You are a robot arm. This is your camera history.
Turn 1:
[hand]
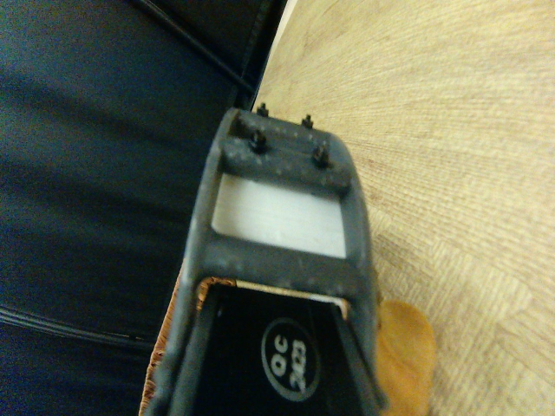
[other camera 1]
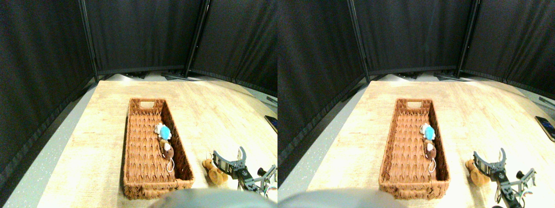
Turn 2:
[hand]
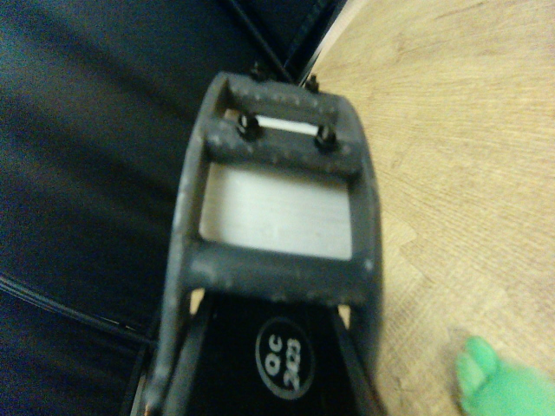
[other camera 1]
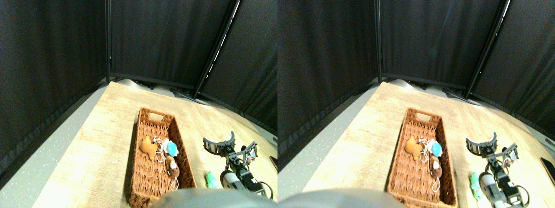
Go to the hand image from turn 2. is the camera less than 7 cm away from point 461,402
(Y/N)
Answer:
N
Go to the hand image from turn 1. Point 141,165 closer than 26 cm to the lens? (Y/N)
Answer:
N
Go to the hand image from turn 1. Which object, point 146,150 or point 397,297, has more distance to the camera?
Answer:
point 146,150
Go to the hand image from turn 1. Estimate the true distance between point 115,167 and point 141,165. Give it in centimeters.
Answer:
5.1
